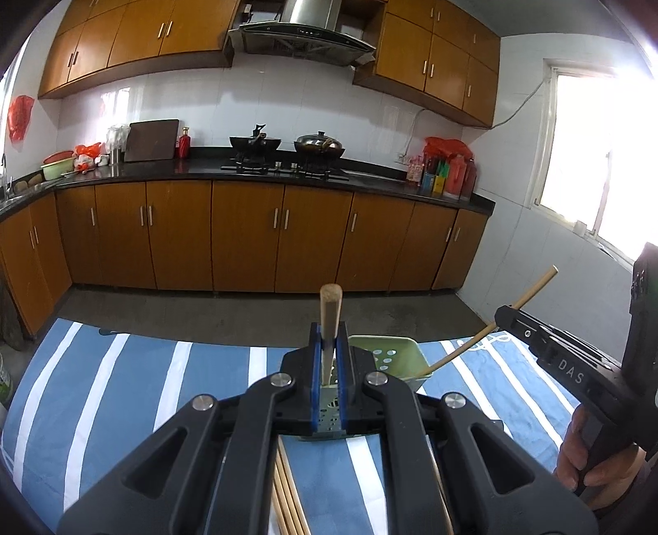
Q: How far is the striped cloth at [165, 391] from where the picture was taken? Report lengths in metres.
A: 0.28 meters
Q: depth from camera for the surface at [518, 183]
Report lengths in metres.
A: 1.37 meters
Q: Q: distance between the green holder at [395, 358] and the striped cloth at [165, 391]? Report lengths in metres.
A: 0.33 meters
Q: Compared with the surface at [237, 120], is the surface at [369, 451] closer to the camera? (Y/N)
A: Y
Q: How far does the camera sit from the green holder at [395, 358]? Report lengths in metres.
A: 0.28 meters
Q: depth from camera for the surface at [285, 331]
Report lengths in metres.
A: 1.35 meters
